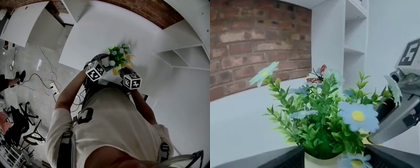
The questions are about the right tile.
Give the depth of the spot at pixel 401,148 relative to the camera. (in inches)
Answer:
Close to 5.2 in.
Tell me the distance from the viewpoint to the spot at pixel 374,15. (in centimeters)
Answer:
About 50.4 cm.
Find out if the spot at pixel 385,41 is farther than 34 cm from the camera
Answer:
Yes.
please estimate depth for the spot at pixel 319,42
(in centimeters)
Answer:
Depth: 52.7 cm.
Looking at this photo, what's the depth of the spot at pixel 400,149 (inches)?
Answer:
Maybe 5.2 in.
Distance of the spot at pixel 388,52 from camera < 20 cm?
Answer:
No.
